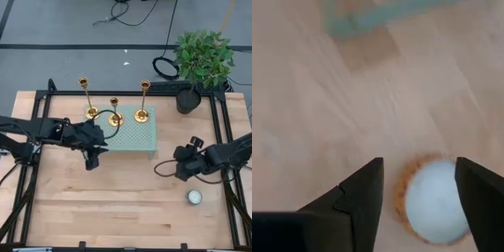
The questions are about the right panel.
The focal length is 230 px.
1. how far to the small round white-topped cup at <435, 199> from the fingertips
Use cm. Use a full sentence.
The small round white-topped cup at <435, 199> lies roughly 5.7cm from the fingertips.
